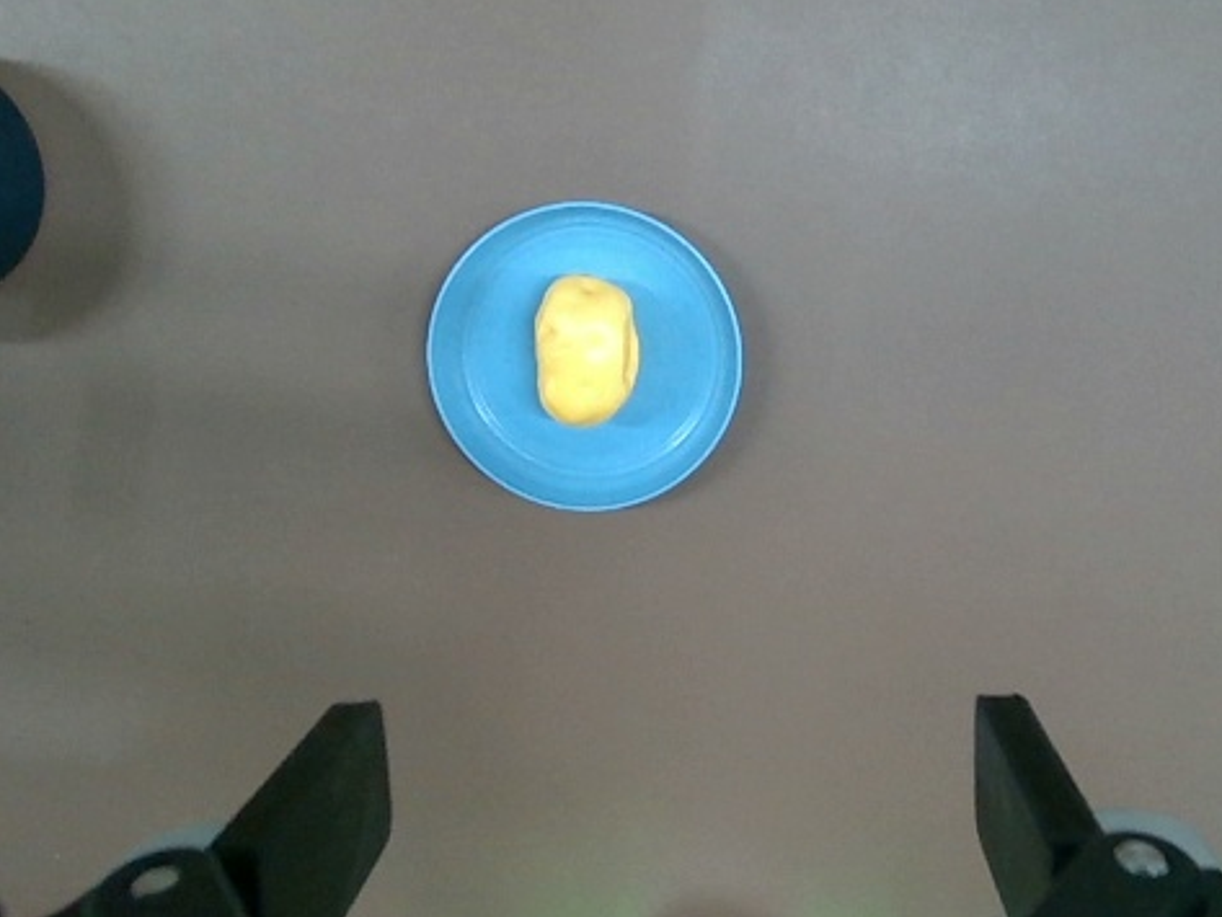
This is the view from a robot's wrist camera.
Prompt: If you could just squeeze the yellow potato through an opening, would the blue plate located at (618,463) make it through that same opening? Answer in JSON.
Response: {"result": "no"}

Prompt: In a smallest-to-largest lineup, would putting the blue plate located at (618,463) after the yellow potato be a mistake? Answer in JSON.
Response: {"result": "no"}

